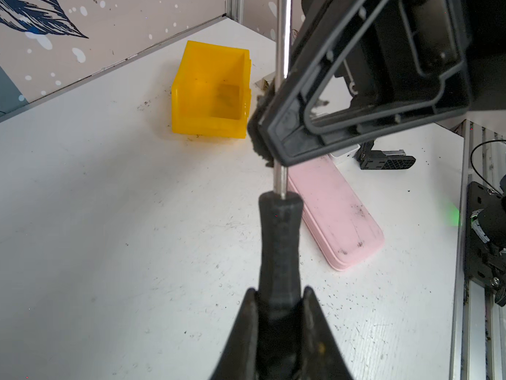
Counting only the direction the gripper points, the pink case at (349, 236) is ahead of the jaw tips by 19.6 cm.
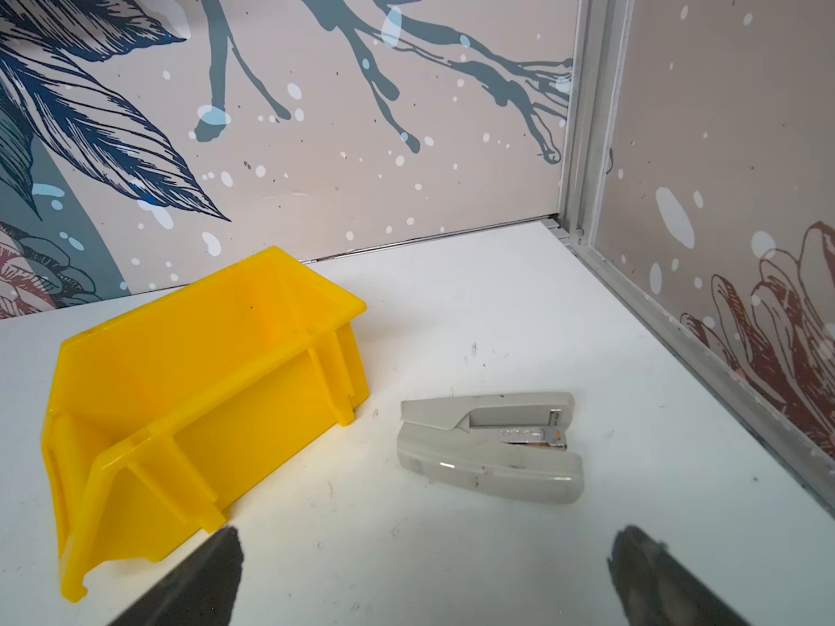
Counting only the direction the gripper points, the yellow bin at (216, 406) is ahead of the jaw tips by 8.5 cm.
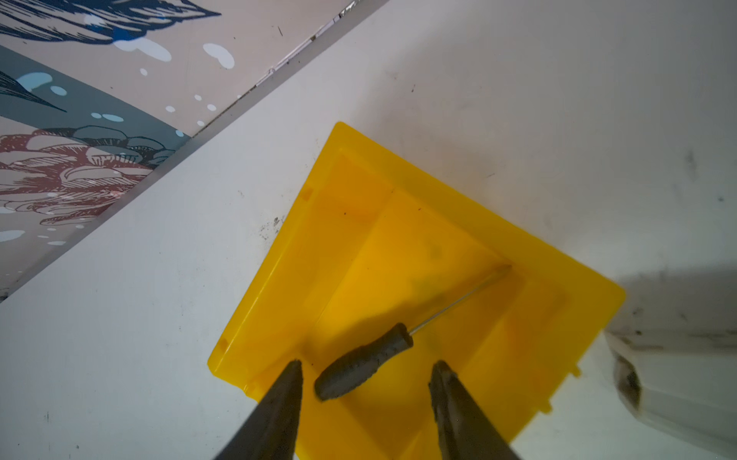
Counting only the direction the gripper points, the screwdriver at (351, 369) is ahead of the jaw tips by 4.6 cm.
